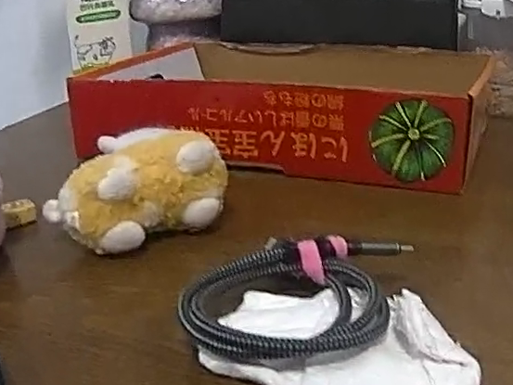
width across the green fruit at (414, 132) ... 5.7 cm
